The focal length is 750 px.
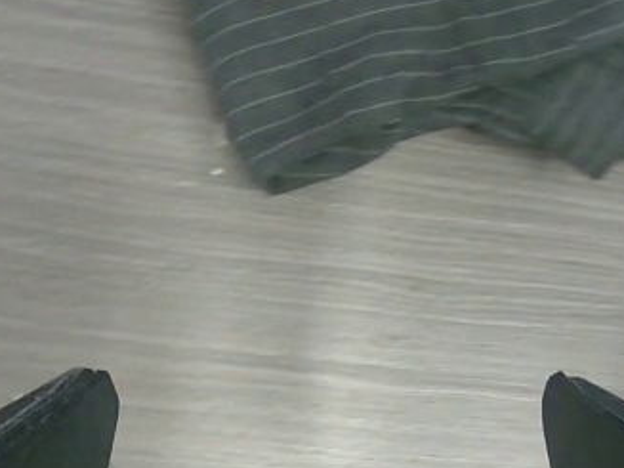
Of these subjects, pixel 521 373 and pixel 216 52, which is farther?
pixel 521 373

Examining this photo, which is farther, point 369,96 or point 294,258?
point 294,258

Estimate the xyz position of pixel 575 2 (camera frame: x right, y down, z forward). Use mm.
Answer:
(116, -101, 333)

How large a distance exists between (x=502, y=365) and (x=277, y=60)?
0.602 feet

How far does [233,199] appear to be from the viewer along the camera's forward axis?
1.201 ft

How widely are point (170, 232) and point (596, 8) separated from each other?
21.7 cm

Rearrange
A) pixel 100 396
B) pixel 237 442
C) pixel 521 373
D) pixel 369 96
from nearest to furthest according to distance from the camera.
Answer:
pixel 100 396 → pixel 369 96 → pixel 237 442 → pixel 521 373

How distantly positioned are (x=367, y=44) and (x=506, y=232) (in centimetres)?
12.0

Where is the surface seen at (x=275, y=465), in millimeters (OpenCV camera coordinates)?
(-17, 110, 348)

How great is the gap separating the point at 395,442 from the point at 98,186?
18.7 cm

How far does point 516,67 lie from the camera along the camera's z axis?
1.078ft

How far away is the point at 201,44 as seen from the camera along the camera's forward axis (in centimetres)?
33.8

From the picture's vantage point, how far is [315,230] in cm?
36.9

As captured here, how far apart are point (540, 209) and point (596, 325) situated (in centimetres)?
6.7

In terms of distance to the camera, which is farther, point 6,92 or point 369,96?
point 6,92

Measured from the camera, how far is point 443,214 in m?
0.379

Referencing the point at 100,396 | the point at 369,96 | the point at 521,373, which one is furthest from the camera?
the point at 521,373

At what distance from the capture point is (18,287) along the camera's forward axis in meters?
0.346

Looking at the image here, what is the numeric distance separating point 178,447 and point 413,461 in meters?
0.113

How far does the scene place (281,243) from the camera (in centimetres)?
36.6

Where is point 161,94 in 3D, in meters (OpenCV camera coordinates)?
(-0.072, -0.066, 0.369)

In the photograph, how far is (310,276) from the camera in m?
0.365

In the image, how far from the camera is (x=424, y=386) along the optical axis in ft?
1.193
